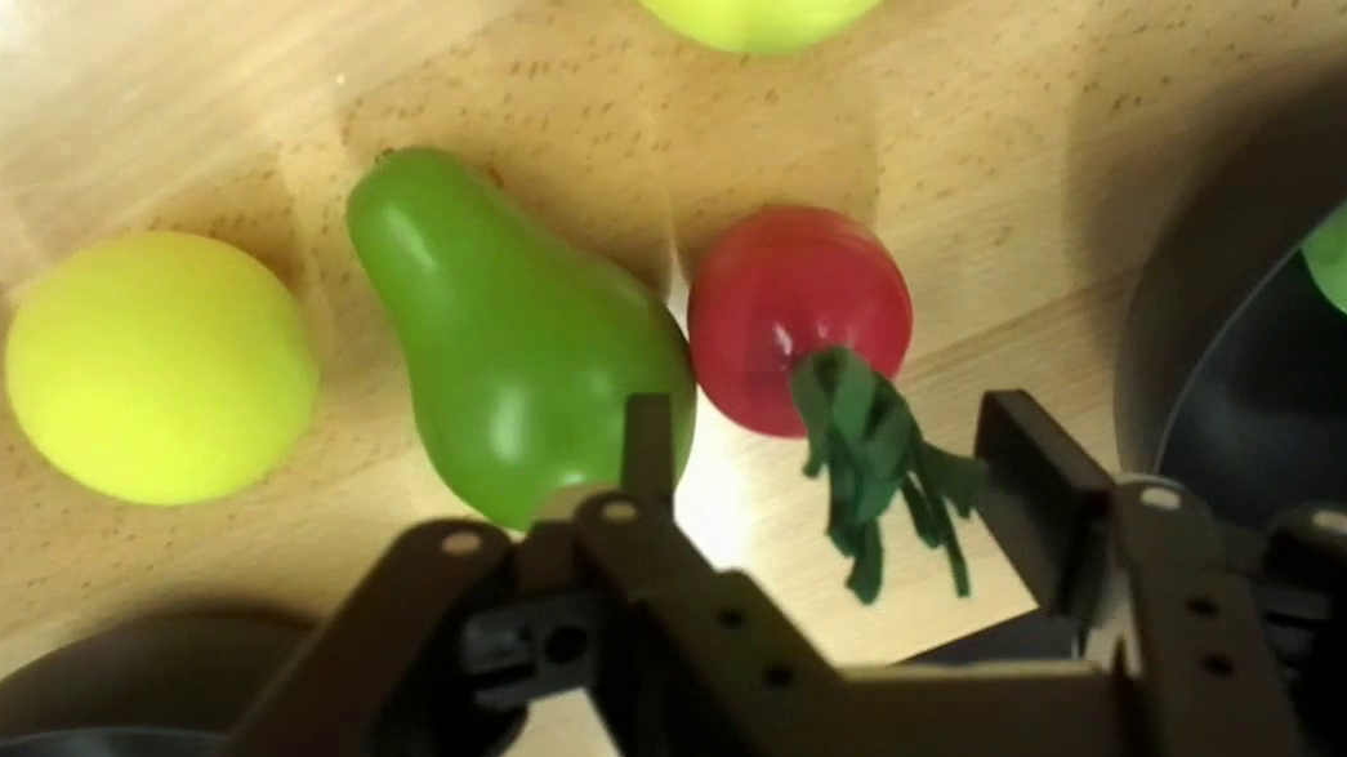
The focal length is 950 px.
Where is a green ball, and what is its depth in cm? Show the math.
Pixel: (159, 360)
Opposite edges: (116, 239), (201, 500)
Apparent span = √((201 - 116)² + (500 - 239)²) = 274 px
Physical span ≈ 5.9 cm
Depth = focal length · physical span / apparent span = 950 · 5.9 / 274 = 20.5 cm
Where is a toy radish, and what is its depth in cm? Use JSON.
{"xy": [801, 304], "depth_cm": 19.1}
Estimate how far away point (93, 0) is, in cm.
19.4
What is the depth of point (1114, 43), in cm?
21.6
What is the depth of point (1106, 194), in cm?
23.5
